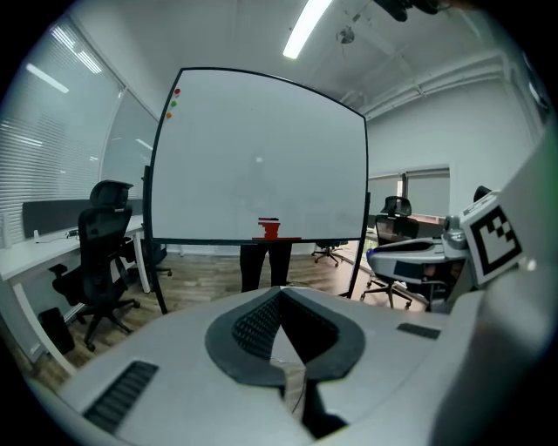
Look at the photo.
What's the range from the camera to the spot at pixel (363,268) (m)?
2.242 m
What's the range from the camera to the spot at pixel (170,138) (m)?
0.416 m
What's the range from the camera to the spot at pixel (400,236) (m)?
1.059 m
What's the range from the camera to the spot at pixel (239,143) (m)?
0.512 m
